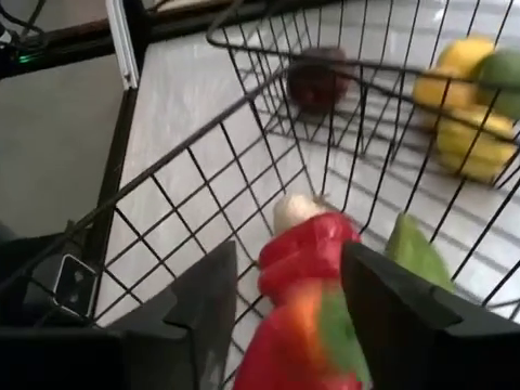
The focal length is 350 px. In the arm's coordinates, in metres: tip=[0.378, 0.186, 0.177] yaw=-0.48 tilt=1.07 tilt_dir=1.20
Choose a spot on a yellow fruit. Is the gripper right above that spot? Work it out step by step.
Yellow fruit: pixel (492, 153)
Where the gripper would land: (311, 348)
Gap right in the image ≈ 0.163 m
Gap up in the image ≈ 0.157 m
Image right, in the arm's axes = (cos(yaw), sin(yaw)) = (cos(-0.48), sin(-0.48)) = (0.887, -0.462)
Image up, in the arm's axes = (-sin(yaw), cos(yaw)) = (0.462, 0.887)
Move = gap right · image right + gap up · image up = 0.163 · (0.887, -0.462) + 0.157 · (0.462, 0.887) = (0.217, 0.064) m
Goal = tip + move = (0.378, 0.186) + (0.217, 0.064) = (0.595, 0.250) m
Distance to move = √(0.217² + 0.064²) = 0.226 m
Lined up (within 0.02 m)? 0.226 ≥ 0.02, so no
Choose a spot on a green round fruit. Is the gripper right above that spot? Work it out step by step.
Green round fruit: pixel (508, 69)
Where the gripper would land: (311, 348)
Gap right in the image ≈ 0.198 m
Gap up in the image ≈ 0.229 m
Image right, in the arm's axes = (cos(yaw), sin(yaw)) = (cos(-0.48), sin(-0.48)) = (0.887, -0.462)
Image up, in the arm's axes = (-sin(yaw), cos(yaw)) = (0.462, 0.887)
Move = gap right · image right + gap up · image up = 0.198 · (0.887, -0.462) + 0.229 · (0.462, 0.887) = (0.281, 0.112) m
Goal = tip + move = (0.378, 0.186) + (0.281, 0.112) = (0.659, 0.298) m
Distance to move = √(0.281² + 0.112²) = 0.302 m
Lined up (within 0.02 m)? 0.302 ≥ 0.02, so no
